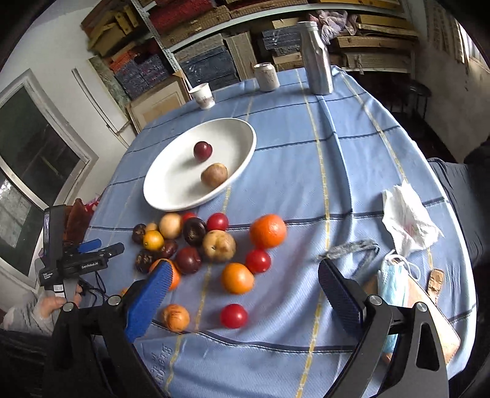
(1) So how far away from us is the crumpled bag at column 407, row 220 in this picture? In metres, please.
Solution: 0.174 metres
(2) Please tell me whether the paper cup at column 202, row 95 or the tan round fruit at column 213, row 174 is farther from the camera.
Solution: the paper cup
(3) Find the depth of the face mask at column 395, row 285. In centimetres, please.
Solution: 12.5 centimetres
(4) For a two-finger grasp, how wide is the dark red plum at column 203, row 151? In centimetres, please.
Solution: 3.9 centimetres
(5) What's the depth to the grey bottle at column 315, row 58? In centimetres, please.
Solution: 32.7 centimetres
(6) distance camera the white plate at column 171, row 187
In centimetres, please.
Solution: 36.9 centimetres
